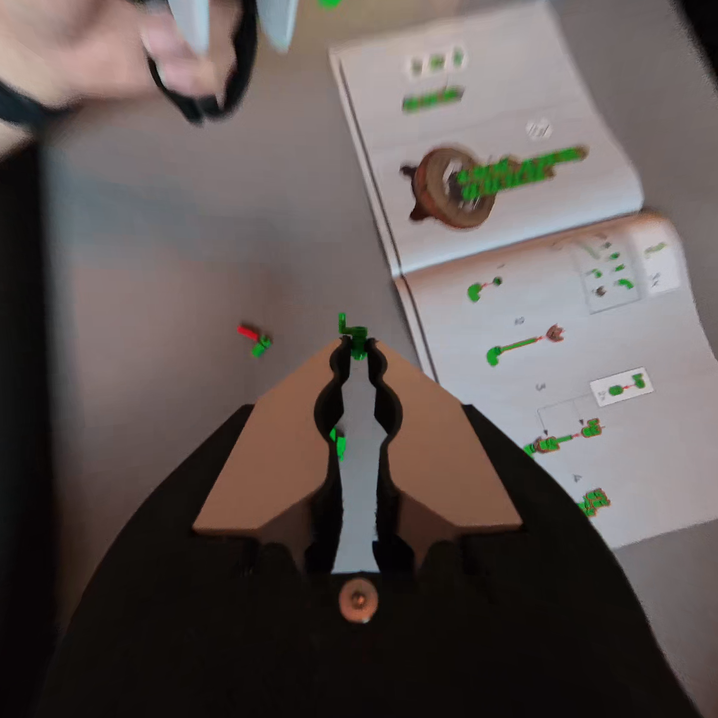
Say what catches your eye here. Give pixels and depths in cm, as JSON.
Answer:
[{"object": "open manual", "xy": [547, 358], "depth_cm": 20.9}, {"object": "grey table", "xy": [182, 251], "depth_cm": 24.2}, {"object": "red pin", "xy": [247, 331], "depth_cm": 22.1}]

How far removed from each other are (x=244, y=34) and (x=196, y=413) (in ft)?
0.669

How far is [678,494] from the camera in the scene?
0.614ft

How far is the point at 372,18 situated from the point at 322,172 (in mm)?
144

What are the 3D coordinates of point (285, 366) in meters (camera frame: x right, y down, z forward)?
(-0.048, 0.005, 0.220)

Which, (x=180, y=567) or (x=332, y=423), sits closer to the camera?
(x=180, y=567)

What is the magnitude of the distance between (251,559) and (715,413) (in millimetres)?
271

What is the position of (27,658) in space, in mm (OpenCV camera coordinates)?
(-178, 162, 177)

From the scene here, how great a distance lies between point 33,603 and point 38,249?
226 mm

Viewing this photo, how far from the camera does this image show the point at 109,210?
0.829 ft

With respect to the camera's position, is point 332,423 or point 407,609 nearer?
point 407,609

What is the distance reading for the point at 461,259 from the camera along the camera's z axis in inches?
8.94

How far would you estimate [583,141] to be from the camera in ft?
0.782

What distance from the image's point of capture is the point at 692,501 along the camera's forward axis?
186mm

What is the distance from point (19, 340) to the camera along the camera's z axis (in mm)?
216

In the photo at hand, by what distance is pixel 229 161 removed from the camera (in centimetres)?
25.6

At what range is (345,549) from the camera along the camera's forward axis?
0.192m

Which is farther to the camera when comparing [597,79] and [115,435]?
[597,79]
